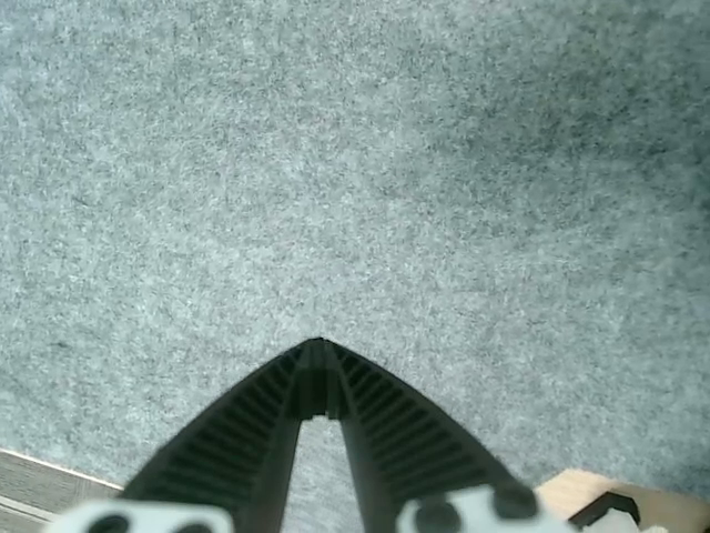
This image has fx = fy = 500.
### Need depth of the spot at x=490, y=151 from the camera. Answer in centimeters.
22.0 centimeters.

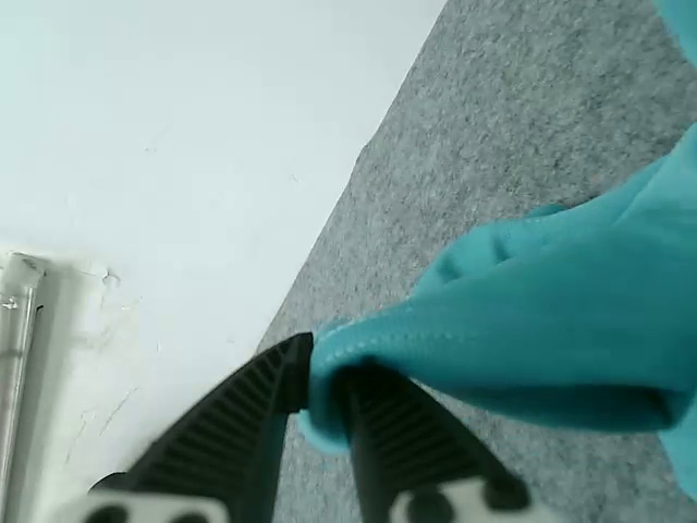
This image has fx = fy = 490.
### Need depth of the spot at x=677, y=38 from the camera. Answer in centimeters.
19.2 centimeters.

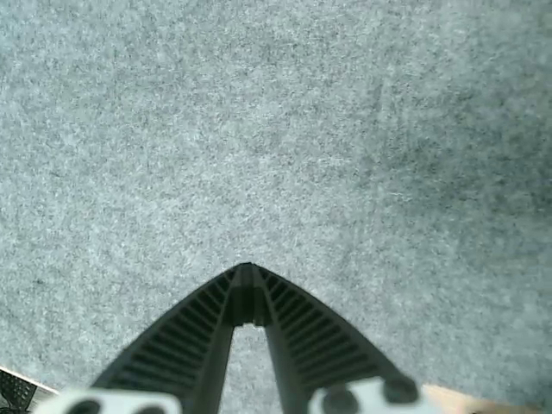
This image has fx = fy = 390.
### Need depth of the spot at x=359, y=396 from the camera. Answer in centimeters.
7.4 centimeters.

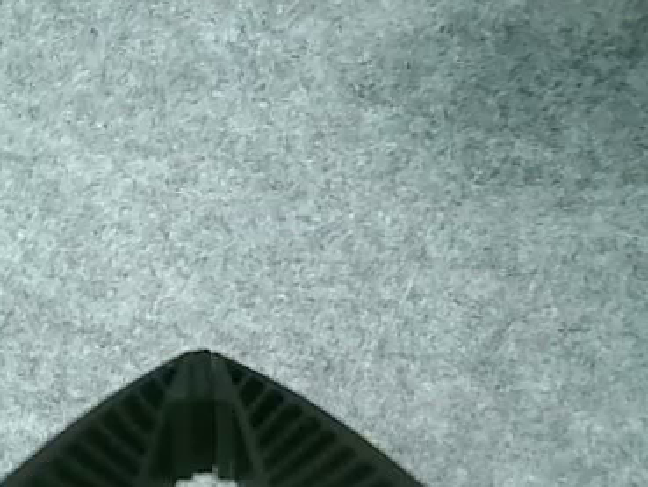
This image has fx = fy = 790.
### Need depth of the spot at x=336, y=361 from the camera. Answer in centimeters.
24.7 centimeters.

